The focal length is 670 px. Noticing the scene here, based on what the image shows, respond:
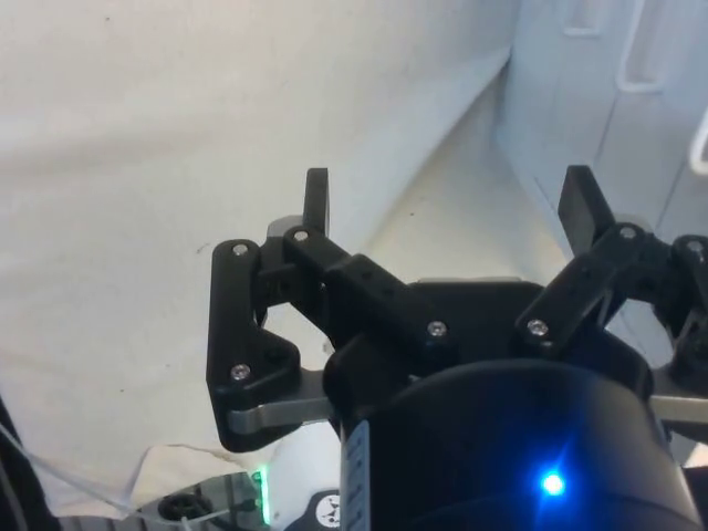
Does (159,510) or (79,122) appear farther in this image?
(159,510)

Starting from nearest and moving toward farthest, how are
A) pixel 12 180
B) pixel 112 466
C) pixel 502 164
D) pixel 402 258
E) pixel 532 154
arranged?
1. pixel 532 154
2. pixel 12 180
3. pixel 502 164
4. pixel 402 258
5. pixel 112 466

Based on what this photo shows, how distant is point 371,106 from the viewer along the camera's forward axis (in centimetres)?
55.8

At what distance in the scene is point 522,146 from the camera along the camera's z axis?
0.534 metres

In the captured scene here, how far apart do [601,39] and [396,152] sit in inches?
8.45

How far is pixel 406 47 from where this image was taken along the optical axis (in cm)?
53.1

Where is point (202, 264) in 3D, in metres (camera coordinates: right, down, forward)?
(-0.145, -0.012, 0.640)

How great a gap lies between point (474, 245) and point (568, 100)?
0.241m

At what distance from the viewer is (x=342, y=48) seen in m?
0.525

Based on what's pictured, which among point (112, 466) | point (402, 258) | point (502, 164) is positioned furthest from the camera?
point (112, 466)

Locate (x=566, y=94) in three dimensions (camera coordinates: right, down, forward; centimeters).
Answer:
(13.9, -12.1, 44.8)

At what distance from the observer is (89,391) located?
731 millimetres

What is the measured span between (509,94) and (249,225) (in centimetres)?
25.4

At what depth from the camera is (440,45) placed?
533mm

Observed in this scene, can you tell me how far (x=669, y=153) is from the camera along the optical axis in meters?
0.338

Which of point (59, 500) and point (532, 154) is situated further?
point (59, 500)

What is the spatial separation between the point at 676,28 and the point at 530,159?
7.70 inches

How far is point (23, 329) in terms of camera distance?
2.172 ft

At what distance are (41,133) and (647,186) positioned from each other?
1.456 ft

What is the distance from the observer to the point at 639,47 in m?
0.358

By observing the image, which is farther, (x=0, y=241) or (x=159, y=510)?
(x=159, y=510)

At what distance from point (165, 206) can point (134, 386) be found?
9.52 inches

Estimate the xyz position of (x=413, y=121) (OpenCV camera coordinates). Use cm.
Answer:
(4.8, -13.1, 56.4)
